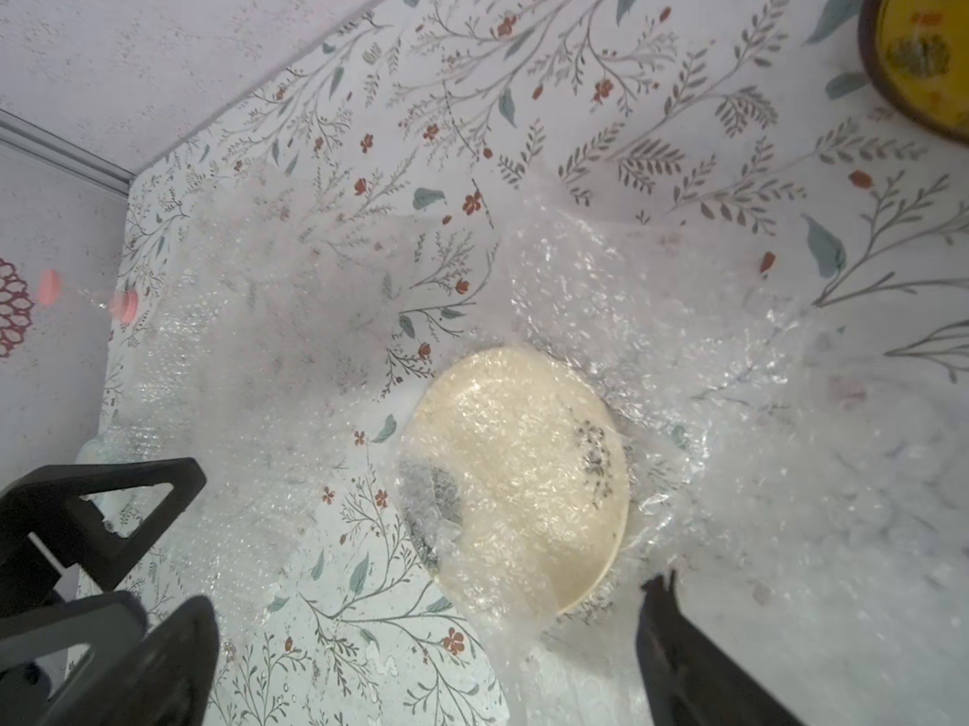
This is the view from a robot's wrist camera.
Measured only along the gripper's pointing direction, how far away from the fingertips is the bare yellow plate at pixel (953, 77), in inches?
Close to 6.6 inches.
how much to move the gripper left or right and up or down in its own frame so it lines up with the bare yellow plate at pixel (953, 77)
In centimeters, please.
Move the gripper 22.5 centimeters right and 10.3 centimeters up.
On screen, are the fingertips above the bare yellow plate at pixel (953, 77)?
No.
